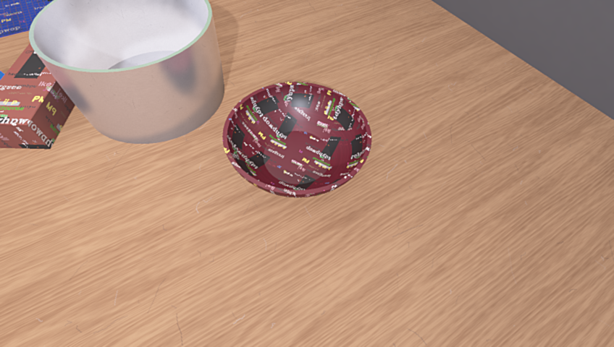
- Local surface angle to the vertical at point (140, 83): 1°
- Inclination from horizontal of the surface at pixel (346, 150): 44°
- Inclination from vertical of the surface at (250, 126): 42°
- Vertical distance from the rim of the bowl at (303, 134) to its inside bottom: 4.0 cm
